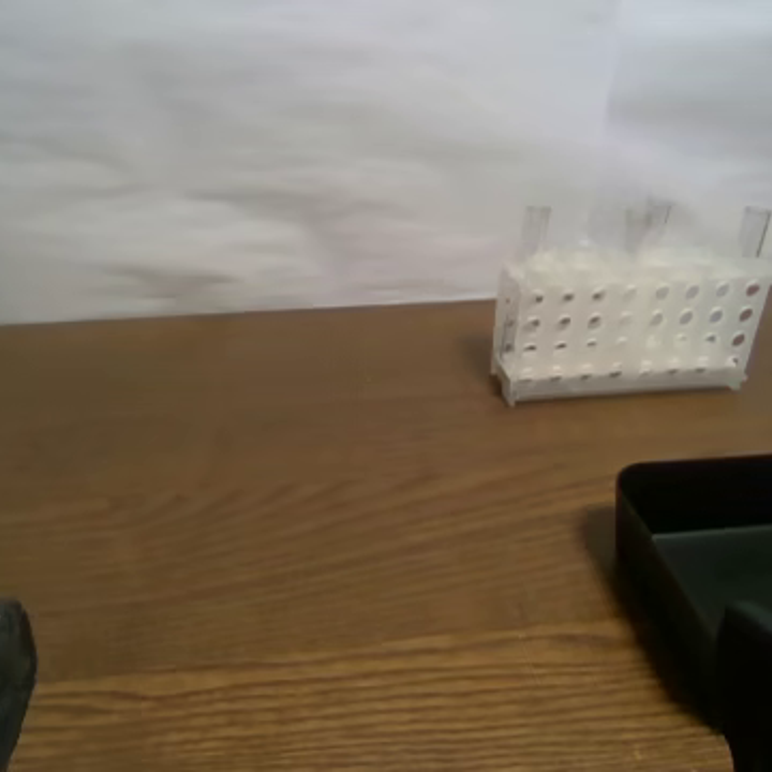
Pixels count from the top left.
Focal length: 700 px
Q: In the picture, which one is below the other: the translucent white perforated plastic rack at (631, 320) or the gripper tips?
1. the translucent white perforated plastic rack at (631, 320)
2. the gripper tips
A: 2
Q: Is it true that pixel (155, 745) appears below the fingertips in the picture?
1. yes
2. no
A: 1
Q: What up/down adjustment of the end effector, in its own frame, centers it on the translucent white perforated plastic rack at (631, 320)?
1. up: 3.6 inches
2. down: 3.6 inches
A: 2
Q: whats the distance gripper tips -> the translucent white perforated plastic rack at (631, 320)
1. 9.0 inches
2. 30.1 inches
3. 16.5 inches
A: 3
